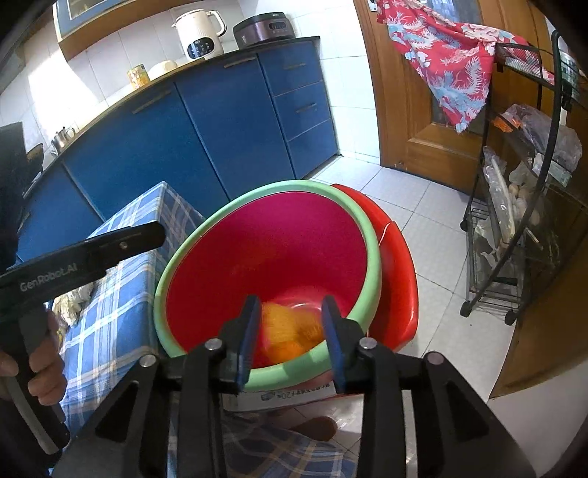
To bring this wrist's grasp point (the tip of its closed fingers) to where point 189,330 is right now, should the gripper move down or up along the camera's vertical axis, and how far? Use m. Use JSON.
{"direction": "down", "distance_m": 0.065}

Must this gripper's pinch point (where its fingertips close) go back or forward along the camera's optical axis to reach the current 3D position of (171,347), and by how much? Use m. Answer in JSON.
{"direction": "forward", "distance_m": 0.031}

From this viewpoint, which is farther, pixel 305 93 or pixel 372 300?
pixel 305 93

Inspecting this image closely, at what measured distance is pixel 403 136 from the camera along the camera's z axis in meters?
0.935

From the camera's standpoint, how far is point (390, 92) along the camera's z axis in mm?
798

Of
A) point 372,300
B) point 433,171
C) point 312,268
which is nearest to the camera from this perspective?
point 372,300

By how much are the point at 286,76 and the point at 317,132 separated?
0.382 metres

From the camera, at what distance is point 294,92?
91.4cm

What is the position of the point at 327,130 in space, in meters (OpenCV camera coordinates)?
(0.204, -0.659, 1.191)

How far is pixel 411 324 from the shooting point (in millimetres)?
191

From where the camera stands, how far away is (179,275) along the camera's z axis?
25.9 centimetres

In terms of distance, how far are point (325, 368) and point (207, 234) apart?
23.4 centimetres

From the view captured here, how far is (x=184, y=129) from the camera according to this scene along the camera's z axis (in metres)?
0.670

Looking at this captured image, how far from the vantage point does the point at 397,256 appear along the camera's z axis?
9.32 inches

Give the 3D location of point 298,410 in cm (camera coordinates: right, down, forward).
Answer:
(1.8, 47.9, 51.7)

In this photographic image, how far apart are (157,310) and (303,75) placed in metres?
1.163

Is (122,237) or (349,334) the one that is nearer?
(349,334)

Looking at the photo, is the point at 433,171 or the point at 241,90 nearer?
the point at 241,90

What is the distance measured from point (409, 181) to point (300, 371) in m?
1.165

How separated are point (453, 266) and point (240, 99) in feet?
3.447

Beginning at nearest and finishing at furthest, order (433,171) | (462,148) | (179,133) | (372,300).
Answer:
(372,300) < (179,133) < (462,148) < (433,171)

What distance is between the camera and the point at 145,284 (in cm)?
21.5

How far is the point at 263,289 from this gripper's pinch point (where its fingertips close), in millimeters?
288

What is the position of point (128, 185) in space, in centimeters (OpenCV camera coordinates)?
(-56.5, -20.1, 60.5)

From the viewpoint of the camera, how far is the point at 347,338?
82 mm

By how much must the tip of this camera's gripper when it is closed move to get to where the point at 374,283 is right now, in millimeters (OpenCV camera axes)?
(64, -5, 39)

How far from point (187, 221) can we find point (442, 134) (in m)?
1.062
